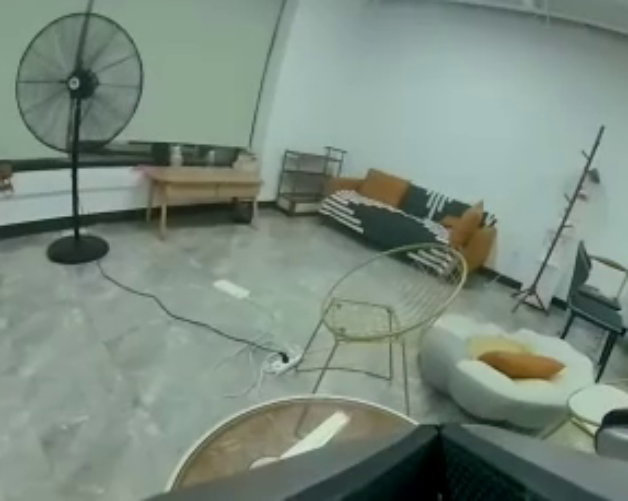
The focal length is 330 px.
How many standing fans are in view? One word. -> One
Relative to the camera, is the spot at x=559, y=200 farther off than the spot at x=217, y=147? (Y/N) -> N
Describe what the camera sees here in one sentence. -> A wide view of a lounge-like room with a grey tiled floor, a black pedestal fan, a wooden desk, a sofa with a patterned throw, a wire chair, a white cushioned seat and a coat stand.
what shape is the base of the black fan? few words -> Round, flat disc
The spot at x=506, y=143 — depth in feet? Say it as you would aloud. -> Nine feet
How much distance separates the camera from the table at x=252, y=440 in feet? Say it as you would aloud. -> Two feet
What is the depth value of the spot at x=425, y=108 in feet? Say it as you would aloud. -> Eleven feet
